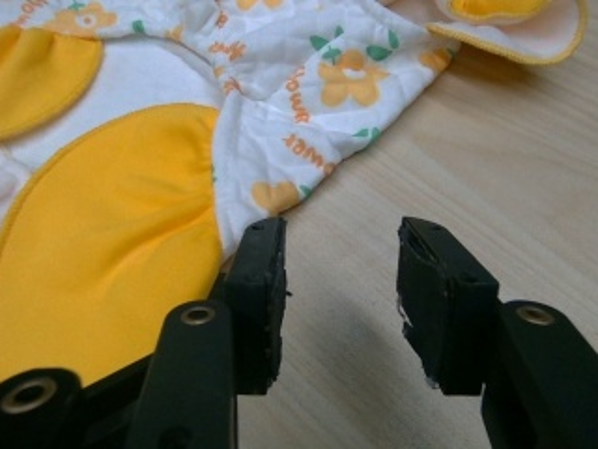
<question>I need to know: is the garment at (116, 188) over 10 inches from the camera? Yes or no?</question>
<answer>No</answer>
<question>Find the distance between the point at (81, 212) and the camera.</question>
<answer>Approximately 5.5 inches.</answer>
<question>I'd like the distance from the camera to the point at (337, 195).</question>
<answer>Roughly 5.9 inches from the viewpoint.</answer>
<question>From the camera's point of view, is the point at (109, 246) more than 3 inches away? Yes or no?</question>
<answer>Yes</answer>
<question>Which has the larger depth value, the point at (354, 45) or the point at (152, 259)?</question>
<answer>Probably the point at (354, 45).</answer>
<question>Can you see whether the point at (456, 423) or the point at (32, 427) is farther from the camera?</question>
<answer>The point at (456, 423) is more distant.</answer>
